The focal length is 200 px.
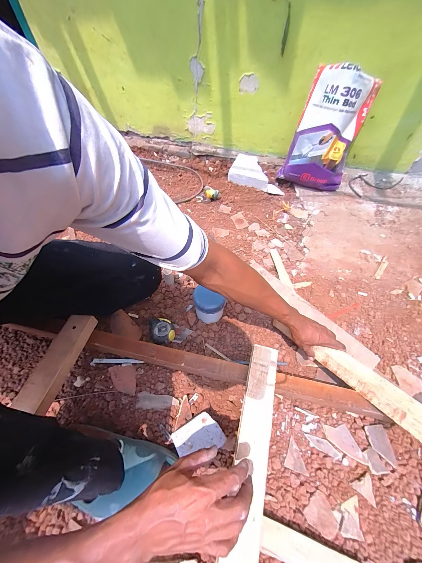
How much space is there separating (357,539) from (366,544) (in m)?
0.02

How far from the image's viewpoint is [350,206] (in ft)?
3.34

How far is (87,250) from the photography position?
0.44m

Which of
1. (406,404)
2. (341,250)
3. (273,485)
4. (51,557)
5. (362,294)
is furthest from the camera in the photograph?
(341,250)

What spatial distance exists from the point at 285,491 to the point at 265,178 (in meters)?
1.22

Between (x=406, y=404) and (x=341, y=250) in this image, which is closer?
(x=406, y=404)

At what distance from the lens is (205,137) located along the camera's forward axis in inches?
51.07

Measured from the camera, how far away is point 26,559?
210 mm

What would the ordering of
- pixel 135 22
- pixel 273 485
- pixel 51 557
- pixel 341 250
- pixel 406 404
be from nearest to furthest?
pixel 51 557 < pixel 406 404 < pixel 273 485 < pixel 341 250 < pixel 135 22

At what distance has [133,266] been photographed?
46.9 centimetres

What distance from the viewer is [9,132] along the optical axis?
0.12m

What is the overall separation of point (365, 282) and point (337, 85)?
0.76 meters

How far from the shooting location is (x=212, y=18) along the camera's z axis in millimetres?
907

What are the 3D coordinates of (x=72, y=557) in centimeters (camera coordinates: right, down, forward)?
(-14.6, 29.1, 21.2)

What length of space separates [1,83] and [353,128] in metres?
1.27

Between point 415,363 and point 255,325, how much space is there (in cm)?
46.9

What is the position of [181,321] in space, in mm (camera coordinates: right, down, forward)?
(-94, 126, 634)

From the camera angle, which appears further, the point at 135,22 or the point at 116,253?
the point at 135,22

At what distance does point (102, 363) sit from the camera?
56.0cm

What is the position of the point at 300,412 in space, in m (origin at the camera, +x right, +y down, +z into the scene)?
(0.224, 0.329, 0.502)

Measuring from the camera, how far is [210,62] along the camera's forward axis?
101.0 cm

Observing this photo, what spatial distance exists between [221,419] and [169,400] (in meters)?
0.14

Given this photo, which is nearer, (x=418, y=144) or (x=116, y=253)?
(x=116, y=253)
